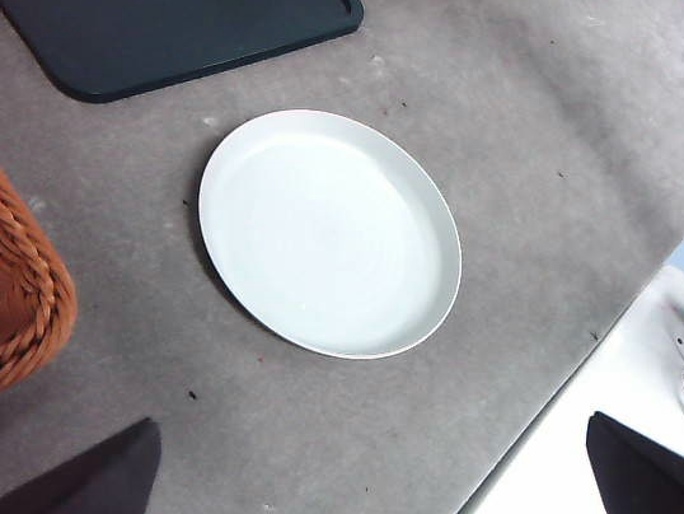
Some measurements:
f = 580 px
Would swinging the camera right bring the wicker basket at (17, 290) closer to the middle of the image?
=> no
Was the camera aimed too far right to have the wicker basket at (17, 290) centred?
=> yes
